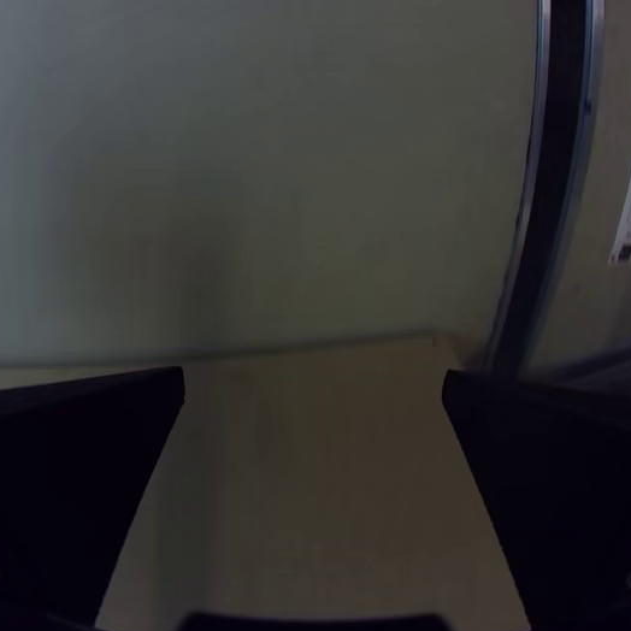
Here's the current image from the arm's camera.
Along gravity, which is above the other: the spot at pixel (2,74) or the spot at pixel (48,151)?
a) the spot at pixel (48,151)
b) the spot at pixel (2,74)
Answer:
b) the spot at pixel (2,74)
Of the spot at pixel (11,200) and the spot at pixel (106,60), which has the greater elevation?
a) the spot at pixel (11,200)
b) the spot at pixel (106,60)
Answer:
b) the spot at pixel (106,60)
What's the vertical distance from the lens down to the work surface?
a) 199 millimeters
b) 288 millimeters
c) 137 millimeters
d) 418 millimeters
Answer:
d) 418 millimeters
